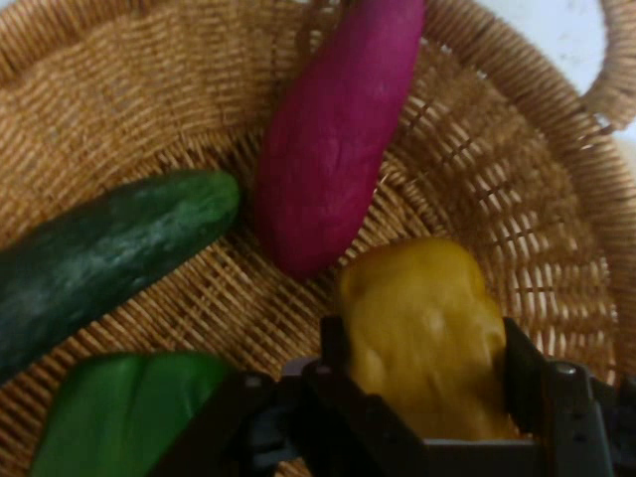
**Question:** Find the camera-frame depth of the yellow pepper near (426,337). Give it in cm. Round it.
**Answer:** 16 centimetres

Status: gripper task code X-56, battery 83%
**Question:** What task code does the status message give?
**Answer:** X-56

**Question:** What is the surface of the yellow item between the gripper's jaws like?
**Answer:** It is smooth and slightly shiny, with uneven bumps and dips.

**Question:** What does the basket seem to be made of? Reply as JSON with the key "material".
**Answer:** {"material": "wicker"}

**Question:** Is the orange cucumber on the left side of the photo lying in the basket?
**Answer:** The cucumber on the left is in the basket, but it is dark green, not orange.

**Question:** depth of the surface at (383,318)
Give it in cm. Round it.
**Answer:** 16 centimetres

